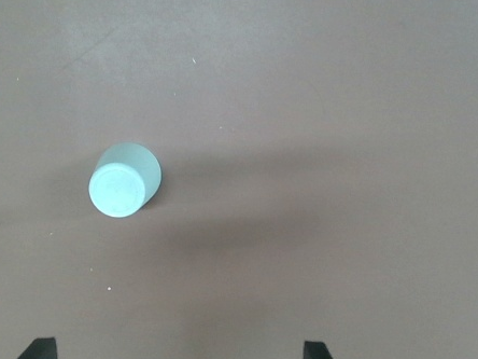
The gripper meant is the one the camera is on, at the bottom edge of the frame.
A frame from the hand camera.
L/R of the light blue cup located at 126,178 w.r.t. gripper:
Left
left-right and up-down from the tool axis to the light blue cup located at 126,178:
Left 7.1 centimeters / up 5.1 centimeters
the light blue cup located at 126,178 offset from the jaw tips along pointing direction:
25.6 centimeters
